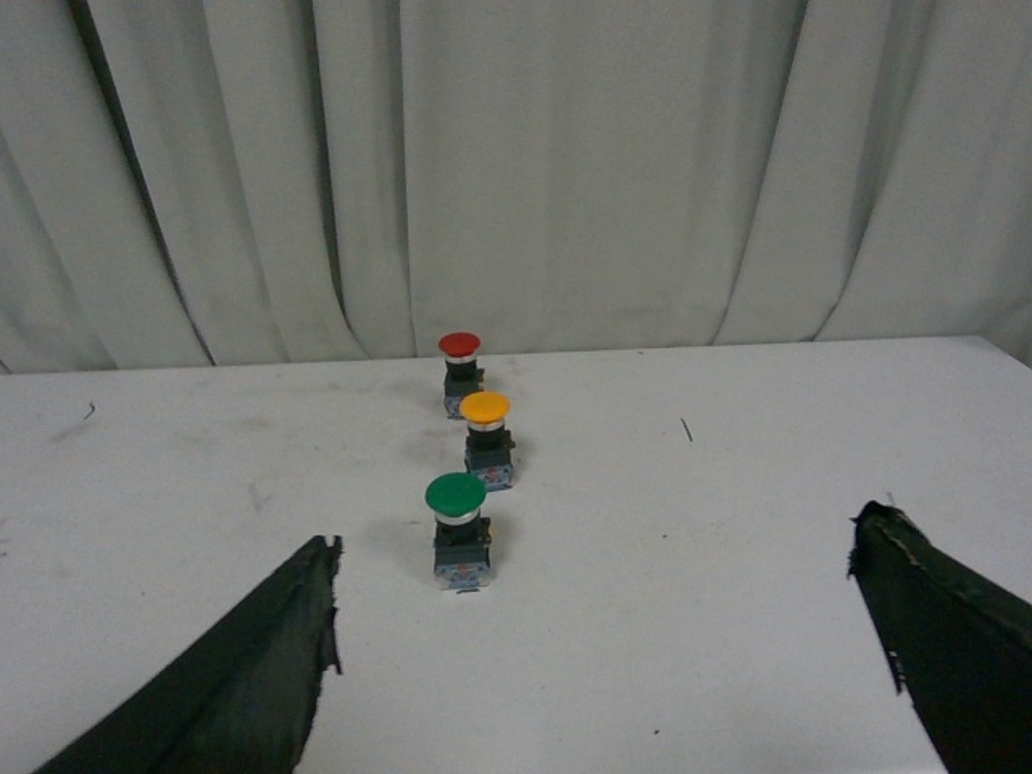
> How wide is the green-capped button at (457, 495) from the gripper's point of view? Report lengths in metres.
Approximately 0.037 metres.
